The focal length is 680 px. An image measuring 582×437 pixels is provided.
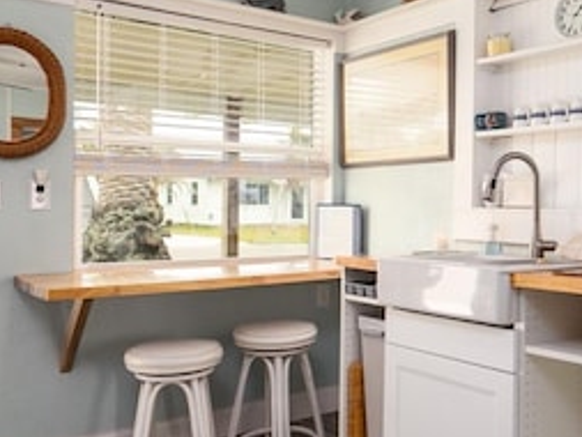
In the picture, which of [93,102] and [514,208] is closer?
[514,208]

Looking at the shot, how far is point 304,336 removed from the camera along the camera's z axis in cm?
309

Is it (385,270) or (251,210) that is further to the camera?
(251,210)

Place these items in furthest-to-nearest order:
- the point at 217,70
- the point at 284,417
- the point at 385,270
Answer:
the point at 217,70 > the point at 284,417 > the point at 385,270

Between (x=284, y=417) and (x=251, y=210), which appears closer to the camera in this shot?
(x=284, y=417)

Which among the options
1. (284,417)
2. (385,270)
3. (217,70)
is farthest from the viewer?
(217,70)

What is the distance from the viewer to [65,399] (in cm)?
324

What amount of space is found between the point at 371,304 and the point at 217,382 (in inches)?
43.8

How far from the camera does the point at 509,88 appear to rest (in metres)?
2.94

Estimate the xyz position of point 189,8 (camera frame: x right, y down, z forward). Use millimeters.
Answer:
(-466, -1036, 3465)

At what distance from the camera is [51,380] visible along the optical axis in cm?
322

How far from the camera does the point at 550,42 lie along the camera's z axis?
2702mm

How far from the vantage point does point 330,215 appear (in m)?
3.81

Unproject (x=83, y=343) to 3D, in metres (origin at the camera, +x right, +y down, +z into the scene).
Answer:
(-0.90, 0.56, 3.29)

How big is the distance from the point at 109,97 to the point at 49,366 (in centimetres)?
124

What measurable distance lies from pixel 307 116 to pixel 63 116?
4.31 ft

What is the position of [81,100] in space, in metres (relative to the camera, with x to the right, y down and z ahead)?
(-0.92, -0.54, 3.32)

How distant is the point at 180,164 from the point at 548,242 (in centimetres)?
186

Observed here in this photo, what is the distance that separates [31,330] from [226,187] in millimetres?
1148

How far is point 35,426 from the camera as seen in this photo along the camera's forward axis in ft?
10.4

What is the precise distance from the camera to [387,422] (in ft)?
8.38

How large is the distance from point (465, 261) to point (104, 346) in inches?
70.2

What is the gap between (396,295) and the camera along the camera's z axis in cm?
249
